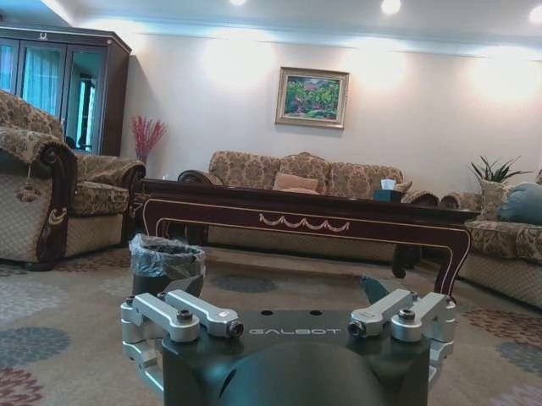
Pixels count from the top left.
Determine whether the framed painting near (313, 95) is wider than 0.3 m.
Yes
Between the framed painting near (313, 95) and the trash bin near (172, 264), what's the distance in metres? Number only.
3.25
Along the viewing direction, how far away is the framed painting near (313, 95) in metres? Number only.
3.80
